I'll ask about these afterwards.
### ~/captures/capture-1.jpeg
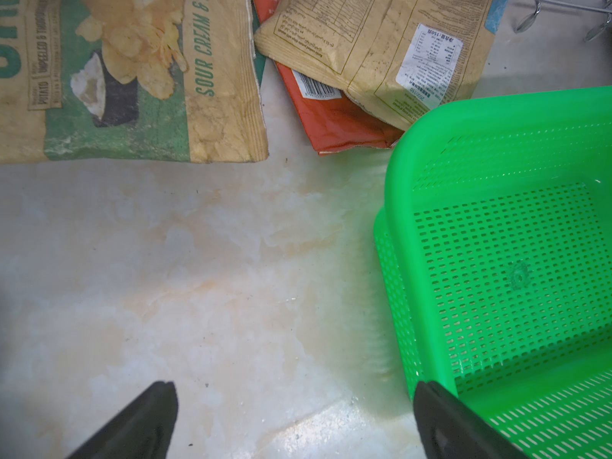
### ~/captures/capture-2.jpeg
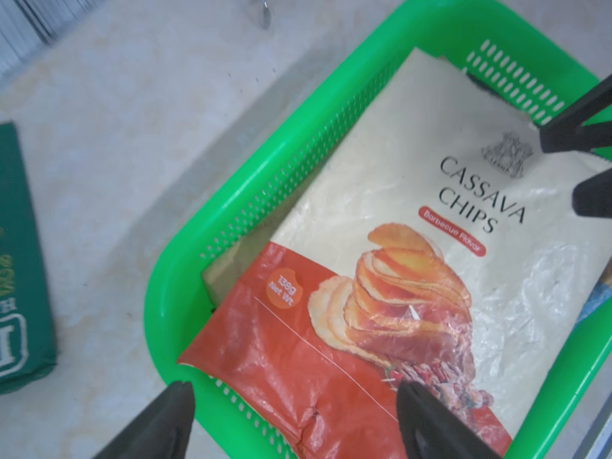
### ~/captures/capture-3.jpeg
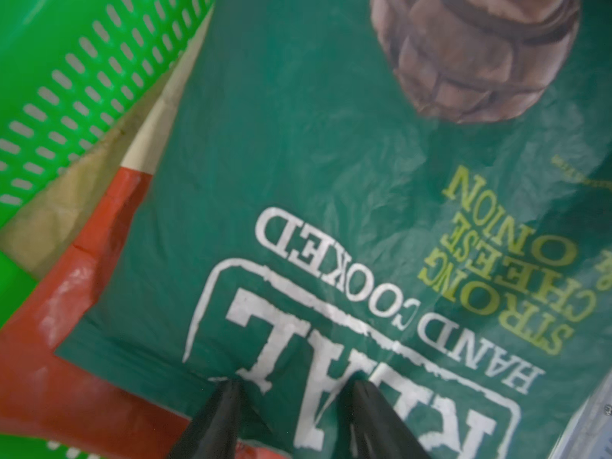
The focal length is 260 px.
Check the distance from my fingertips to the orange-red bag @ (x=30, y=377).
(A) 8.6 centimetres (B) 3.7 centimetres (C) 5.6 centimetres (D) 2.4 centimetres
(A) 8.6 centimetres
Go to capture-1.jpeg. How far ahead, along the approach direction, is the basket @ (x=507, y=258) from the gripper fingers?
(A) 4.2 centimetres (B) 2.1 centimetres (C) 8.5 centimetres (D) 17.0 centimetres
(D) 17.0 centimetres
